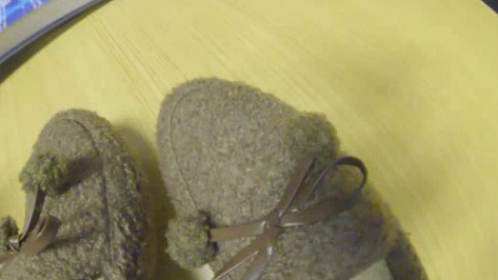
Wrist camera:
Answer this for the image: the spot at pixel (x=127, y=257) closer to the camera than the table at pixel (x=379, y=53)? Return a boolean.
true
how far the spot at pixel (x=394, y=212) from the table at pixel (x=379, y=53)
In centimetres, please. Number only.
13.5
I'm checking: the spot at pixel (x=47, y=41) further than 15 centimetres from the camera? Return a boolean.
true
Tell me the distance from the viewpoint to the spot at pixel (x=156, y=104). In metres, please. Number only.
0.232
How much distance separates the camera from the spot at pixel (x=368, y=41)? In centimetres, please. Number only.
23.4
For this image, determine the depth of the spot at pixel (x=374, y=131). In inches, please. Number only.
8.1
